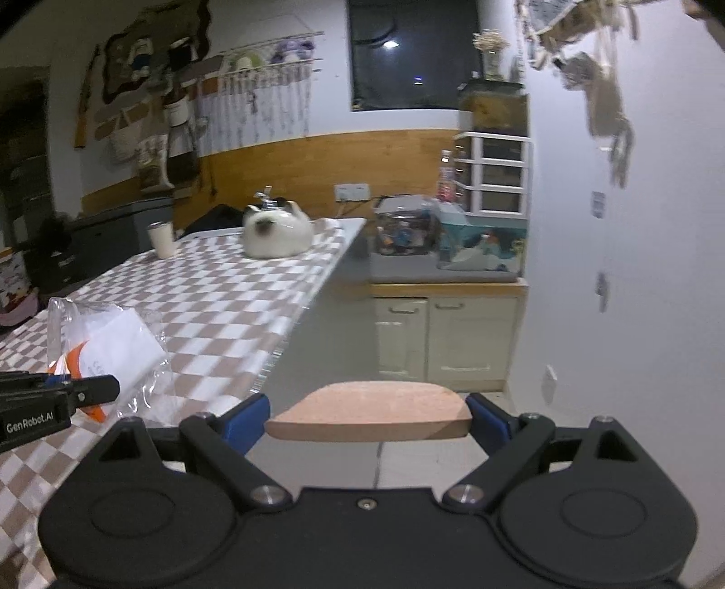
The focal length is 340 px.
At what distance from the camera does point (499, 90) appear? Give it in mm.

Around 880 millimeters.

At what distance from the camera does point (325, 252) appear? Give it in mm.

Around 700 millimeters.

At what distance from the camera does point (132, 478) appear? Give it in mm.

Around 50 millimeters.

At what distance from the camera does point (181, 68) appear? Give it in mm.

Around 1299 millimeters.

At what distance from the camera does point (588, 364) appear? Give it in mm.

Around 659 millimeters.

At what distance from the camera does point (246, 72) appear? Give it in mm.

Around 1319 millimeters.

